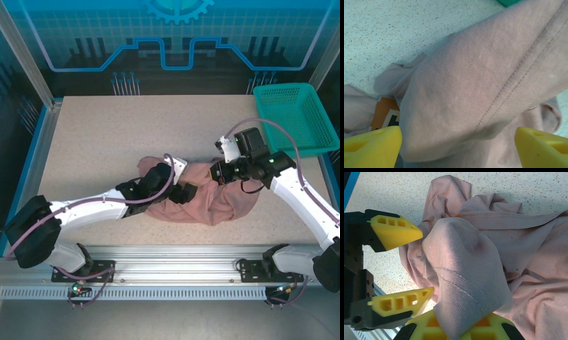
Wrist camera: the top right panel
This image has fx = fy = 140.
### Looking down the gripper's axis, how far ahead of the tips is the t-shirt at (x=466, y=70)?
0.009 metres

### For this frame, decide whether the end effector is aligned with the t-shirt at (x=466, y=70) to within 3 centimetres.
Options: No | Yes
No

